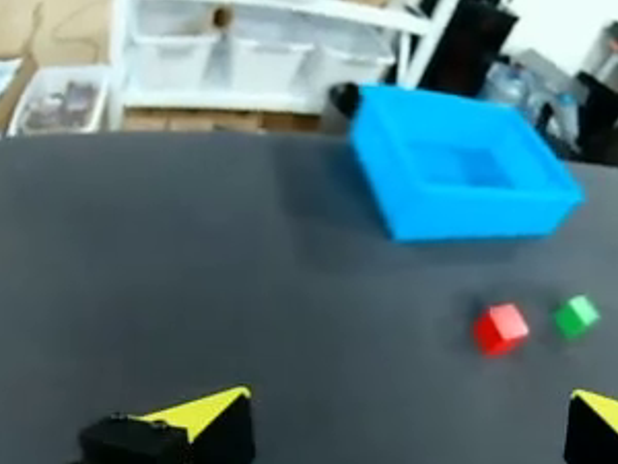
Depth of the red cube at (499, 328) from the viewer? approximately 0.318 metres
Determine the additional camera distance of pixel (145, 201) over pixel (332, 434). approximately 0.092 metres
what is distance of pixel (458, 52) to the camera approximately 1.684 metres
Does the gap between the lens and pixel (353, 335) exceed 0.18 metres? yes
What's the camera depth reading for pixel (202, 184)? approximately 0.383 metres
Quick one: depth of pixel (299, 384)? approximately 0.279 metres
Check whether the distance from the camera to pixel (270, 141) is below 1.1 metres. yes
